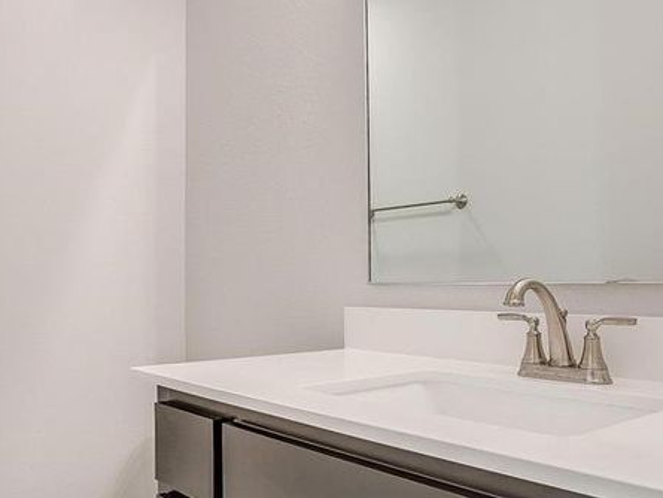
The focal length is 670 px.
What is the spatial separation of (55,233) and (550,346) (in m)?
1.37

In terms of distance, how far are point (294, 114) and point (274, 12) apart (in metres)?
0.30

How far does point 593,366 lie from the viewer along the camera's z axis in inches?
42.0

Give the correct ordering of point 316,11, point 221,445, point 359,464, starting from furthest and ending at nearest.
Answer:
1. point 316,11
2. point 221,445
3. point 359,464

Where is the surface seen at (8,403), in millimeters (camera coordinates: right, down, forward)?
(-875, 417, 1707)

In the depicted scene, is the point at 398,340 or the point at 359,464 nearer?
the point at 359,464

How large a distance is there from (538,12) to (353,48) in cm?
48

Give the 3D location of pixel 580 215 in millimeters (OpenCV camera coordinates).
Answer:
(432, -55, 1222)

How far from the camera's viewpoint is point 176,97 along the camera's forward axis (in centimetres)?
218

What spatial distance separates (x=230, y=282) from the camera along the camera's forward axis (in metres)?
1.96

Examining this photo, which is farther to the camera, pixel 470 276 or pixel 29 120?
pixel 29 120

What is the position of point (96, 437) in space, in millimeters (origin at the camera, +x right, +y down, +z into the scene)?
(-696, 557, 1878)

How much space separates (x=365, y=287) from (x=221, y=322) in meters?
0.59

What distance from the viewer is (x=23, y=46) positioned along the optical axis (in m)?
1.82

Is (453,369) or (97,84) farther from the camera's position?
(97,84)

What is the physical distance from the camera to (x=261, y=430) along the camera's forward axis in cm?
94

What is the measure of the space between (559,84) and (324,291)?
2.38 ft

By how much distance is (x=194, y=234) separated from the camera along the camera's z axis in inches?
83.3

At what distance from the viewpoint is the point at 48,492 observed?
1.77 meters

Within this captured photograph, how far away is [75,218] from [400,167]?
0.97 m

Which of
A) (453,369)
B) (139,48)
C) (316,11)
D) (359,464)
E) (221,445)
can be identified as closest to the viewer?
(359,464)

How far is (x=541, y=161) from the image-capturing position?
1.29 m

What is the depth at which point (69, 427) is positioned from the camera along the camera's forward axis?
182cm
